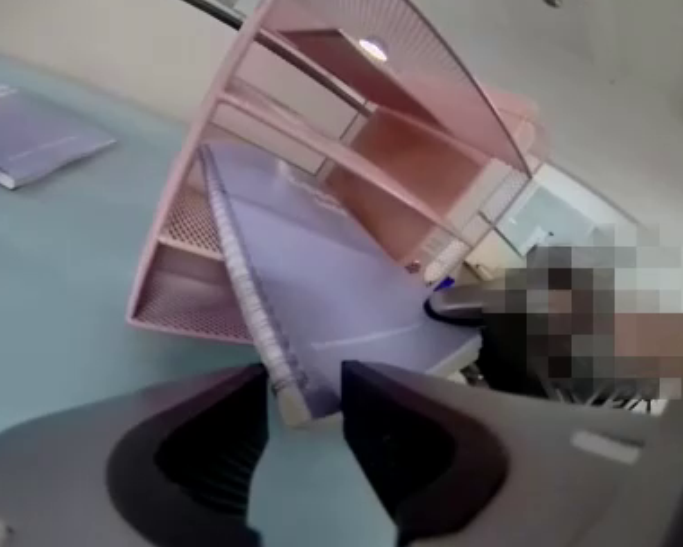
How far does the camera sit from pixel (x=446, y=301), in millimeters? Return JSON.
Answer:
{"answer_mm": 198}
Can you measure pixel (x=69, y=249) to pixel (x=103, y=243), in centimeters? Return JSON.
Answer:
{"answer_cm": 2.9}
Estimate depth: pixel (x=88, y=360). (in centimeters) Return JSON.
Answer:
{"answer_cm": 11.6}
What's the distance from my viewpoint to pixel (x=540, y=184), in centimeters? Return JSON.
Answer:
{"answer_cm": 427.2}
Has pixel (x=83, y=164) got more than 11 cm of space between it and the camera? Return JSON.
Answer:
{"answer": true}
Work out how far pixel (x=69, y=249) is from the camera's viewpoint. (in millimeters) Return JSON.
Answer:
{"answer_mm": 143}
